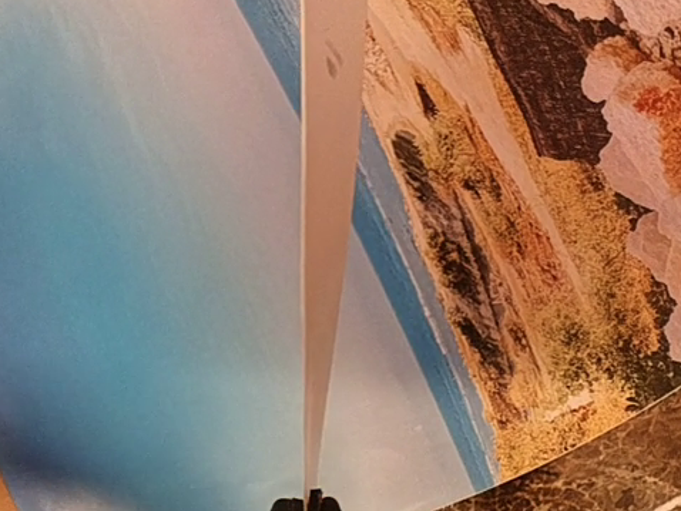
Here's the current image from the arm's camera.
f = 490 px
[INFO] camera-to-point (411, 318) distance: 152 mm
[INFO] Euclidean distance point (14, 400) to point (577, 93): 251 mm
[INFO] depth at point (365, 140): 154 mm
